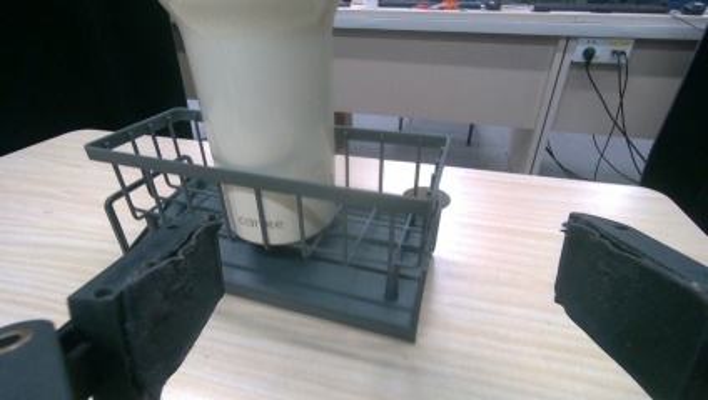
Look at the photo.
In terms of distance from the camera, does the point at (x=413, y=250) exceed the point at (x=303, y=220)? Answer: yes
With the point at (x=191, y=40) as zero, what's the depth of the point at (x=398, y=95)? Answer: It's 52.8 inches deeper.
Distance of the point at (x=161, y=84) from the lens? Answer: It's 51.5 inches away.
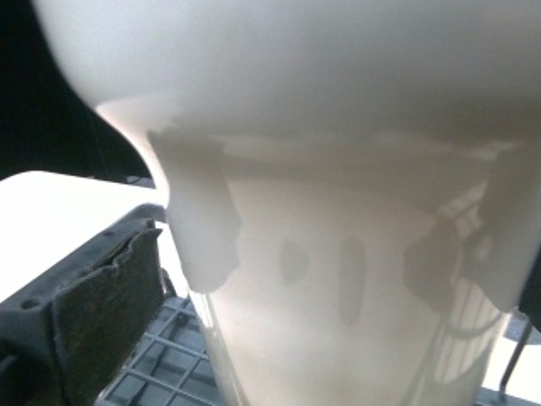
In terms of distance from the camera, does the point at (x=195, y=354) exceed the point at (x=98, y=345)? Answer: yes
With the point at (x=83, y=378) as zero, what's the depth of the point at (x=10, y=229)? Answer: It's 12.5 inches deeper.
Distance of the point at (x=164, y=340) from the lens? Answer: It's 7.9 inches away.
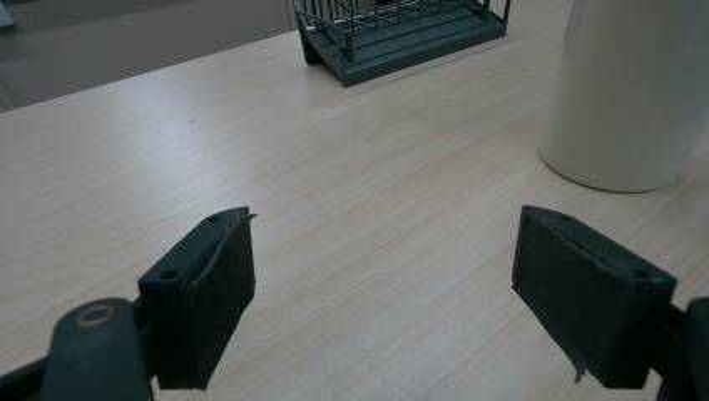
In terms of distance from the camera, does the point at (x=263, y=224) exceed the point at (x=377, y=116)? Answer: no
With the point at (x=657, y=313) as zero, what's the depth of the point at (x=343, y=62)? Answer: It's 12.1 inches deeper.
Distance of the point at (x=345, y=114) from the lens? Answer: It's 13.0 inches away.
